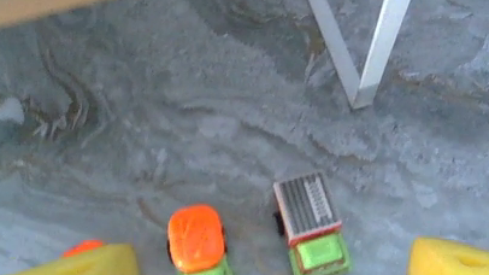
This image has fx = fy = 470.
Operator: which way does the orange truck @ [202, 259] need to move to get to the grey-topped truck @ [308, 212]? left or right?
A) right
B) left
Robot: A
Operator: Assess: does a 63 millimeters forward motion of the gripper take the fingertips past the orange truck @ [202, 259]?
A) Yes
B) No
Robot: B
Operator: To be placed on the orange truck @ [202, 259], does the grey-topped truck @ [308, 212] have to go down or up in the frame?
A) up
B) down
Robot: B
